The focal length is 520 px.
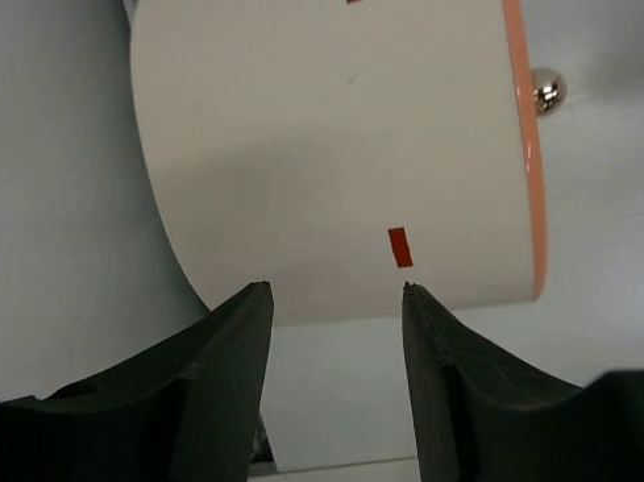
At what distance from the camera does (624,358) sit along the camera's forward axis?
17.33 inches

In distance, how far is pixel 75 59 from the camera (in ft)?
1.651

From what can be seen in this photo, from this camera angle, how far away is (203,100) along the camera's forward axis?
22.7 cm

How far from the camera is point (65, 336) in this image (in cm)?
45.1

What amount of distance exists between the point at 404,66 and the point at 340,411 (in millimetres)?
396

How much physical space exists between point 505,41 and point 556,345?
34.4 cm

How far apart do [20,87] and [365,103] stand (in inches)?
14.40

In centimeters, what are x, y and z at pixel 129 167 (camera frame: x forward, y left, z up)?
(55.0, 20.0, 7.7)

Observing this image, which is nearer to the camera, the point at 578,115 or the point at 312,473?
the point at 578,115

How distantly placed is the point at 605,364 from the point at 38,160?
0.525 meters

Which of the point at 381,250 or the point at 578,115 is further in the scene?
the point at 578,115

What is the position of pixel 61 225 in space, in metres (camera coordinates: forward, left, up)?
(0.462, 0.227, 0.014)

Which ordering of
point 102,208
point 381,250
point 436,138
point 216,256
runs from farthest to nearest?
point 102,208, point 216,256, point 381,250, point 436,138

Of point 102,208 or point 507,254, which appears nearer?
point 507,254

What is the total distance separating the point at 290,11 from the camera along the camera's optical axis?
0.216 metres

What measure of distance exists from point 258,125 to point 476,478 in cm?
18.2

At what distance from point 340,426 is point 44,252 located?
0.315 meters

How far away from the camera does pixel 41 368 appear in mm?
423

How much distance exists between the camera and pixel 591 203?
0.421m

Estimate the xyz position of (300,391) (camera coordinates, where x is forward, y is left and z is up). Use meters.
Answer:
(0.522, 0.021, -0.151)

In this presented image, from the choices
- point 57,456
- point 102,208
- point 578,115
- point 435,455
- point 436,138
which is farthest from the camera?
point 102,208

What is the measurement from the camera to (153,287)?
0.559 metres

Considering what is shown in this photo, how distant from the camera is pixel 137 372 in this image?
86 mm
